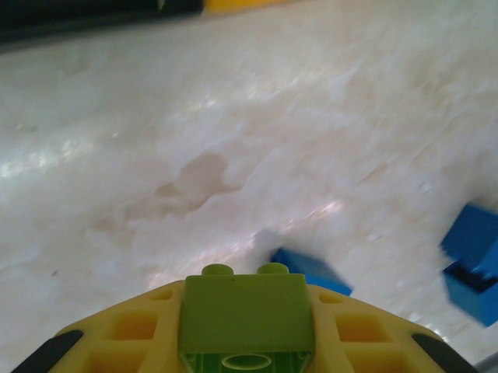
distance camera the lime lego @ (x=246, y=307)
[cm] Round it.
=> 8 cm.
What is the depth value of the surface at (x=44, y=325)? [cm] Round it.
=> 16 cm.
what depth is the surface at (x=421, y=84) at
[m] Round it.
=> 0.19 m.
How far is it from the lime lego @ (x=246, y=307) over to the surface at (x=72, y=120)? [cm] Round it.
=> 12 cm.
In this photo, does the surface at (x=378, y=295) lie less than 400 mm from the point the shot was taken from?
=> Yes.
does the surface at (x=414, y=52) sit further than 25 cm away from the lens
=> No.
